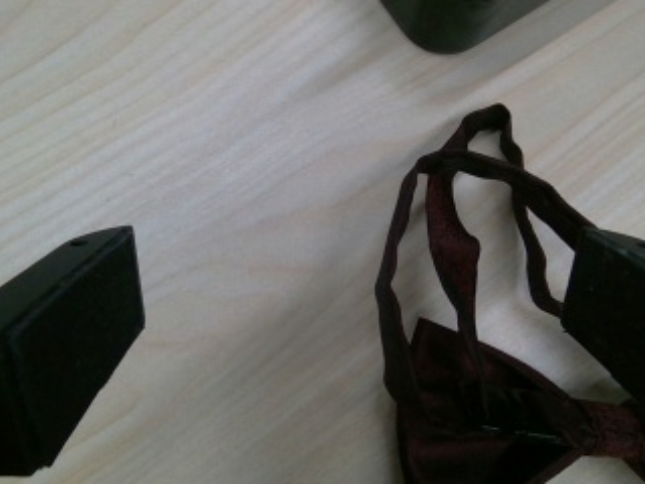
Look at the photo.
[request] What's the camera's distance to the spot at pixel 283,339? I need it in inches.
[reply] 5.7 in
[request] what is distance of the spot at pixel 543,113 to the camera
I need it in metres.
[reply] 0.156 m
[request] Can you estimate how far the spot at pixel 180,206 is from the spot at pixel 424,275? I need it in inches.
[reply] 3.4 in
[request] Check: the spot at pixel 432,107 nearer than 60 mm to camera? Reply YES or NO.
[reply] NO
